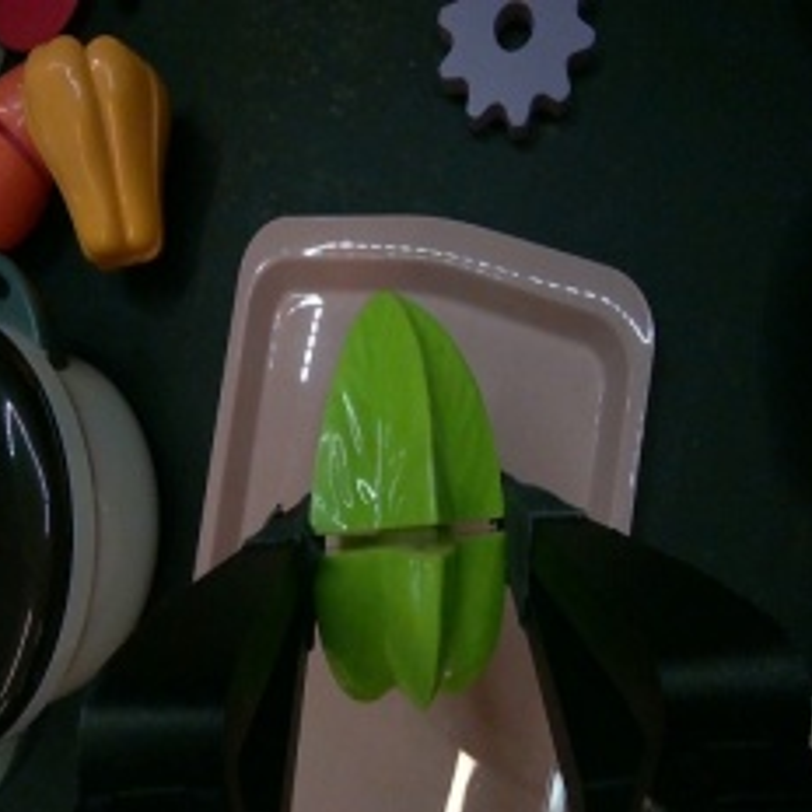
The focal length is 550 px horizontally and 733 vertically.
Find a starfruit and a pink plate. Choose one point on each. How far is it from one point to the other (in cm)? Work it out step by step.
Starfruit: at (400, 474), depth ~ 11.3 cm
Pink plate: at (568, 386), depth ~ 19.2 cm
Difference in the image plane ~ 6.4 cm
Depth difference = 19.2 - 11.3 = 7.9 cm
Total distance = sqrt(difference in the image plane**2 + depth difference**2) = sqrt(6.4**2 + 7.9**2) = 10.2 cm
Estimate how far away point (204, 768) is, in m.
0.071
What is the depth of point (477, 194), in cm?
20.6
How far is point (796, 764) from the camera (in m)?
0.071
